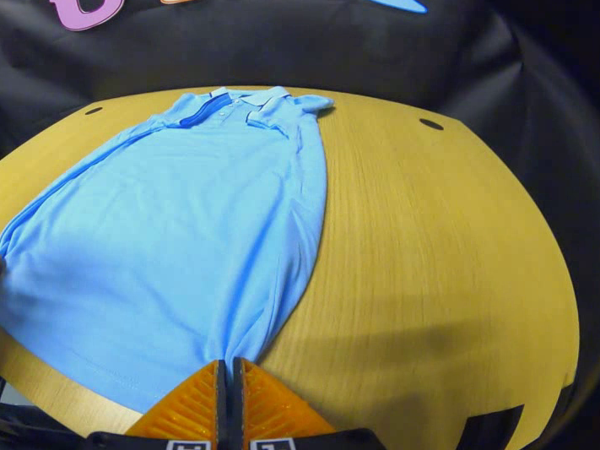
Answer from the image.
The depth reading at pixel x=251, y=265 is 187 mm.
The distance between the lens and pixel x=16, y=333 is 105 mm.
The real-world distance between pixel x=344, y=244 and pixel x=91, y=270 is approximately 208 mm.
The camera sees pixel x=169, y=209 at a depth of 225 mm.
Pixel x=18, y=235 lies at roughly 175 mm from the camera.
